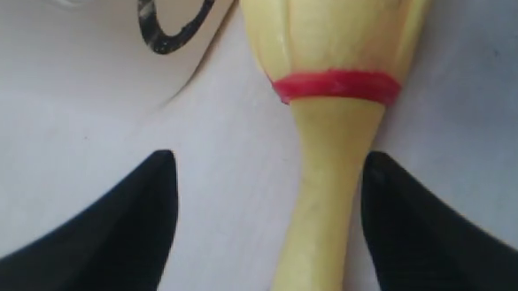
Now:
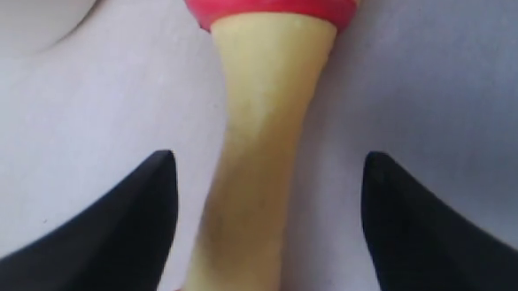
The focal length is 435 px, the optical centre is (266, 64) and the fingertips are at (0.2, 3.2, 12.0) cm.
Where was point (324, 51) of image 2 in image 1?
[375, 124]
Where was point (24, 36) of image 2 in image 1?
[143, 98]
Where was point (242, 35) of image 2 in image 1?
[314, 112]
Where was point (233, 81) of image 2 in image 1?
[306, 146]
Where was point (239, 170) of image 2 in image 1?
[310, 213]
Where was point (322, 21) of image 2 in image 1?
[374, 102]
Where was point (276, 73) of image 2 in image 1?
[338, 142]
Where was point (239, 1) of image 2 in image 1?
[313, 87]
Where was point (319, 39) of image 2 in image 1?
[371, 115]
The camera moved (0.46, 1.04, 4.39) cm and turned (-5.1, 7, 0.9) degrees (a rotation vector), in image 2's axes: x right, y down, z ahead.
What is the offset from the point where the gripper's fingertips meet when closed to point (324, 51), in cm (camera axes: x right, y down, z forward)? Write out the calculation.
In image 1: (375, 124)
Lens distortion: small
Without the rotation = (375, 124) rotated by (5.1, -7, -0.9) degrees = (320, 83)
Disparity in y = 83 - 51 = 32 px
Pixels from centre = 83 - 64 = 19 px
Depth = (focal length * move down - pixels from centre * move ahead) / disparity = (435 * 1.04 - 19 * 4.39) / 32 = (452.4 - 83.41) / 32 = 368.99 / 32 = 11.5 cm
Right of the camera = (x - centre x) * depth / focal length = (324 - 266) * 11.5 / 435 = 1.5 cm
Down from the camera = (y - centre y) * depth / focal length = (51 - 64) * 11.5 / 435 = -0.3 cm
From the fingertips = (right, down, depth) - fingertips = (1.5, -0.3, 11.5) - (0.2, 3.2, 12.0) = (1.3, -3.5, -0.5) cm
If I closed now, would that point be between the fingertips? no
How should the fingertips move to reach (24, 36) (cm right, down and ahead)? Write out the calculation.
In image 1: (143, 98)
Lens distortion: small
Without the rotation = (143, 98) rotated by (5.1, -7, -0.9) degrees = (84, 62)
Disparity in x = 84 - 24 = 60 px
Pixels from centre = 84 - 266 = -182 px
Depth = (focal length * move right - pixels from centre * move ahead) / disparity = (435 * 0.46 - (-182) * 4.39) / 60 = (200.1 - (-798.98)) / 60 = 999.08 / 60 = 16.7 cm
Right of the camera = (x - centre x) * depth / focal length = (24 - 266) * 16.7 / 435 = -9.3 cm
Down from the camera = (y - centre y) * depth / focal length = (36 - 64) * 16.7 / 435 = -1.1 cm
From the fingertips = (right, down, depth) - fingertips = (-9.3, -1.1, 16.7) - (0.2, 3.2, 12.0) = (-9.5, -4.3, 4.7) cm
If I closed now, would that point be between the fingertips? no
